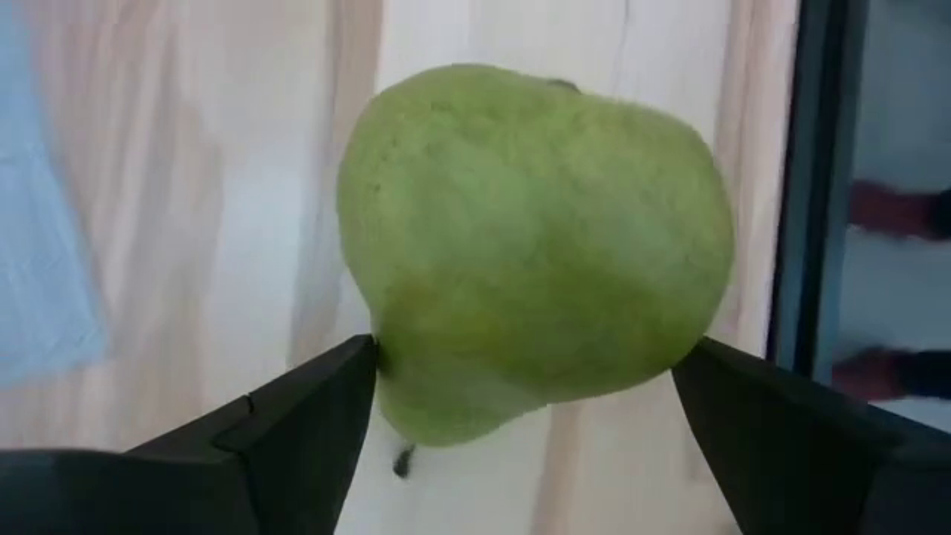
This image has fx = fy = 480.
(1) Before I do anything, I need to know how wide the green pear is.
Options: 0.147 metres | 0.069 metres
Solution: 0.069 metres
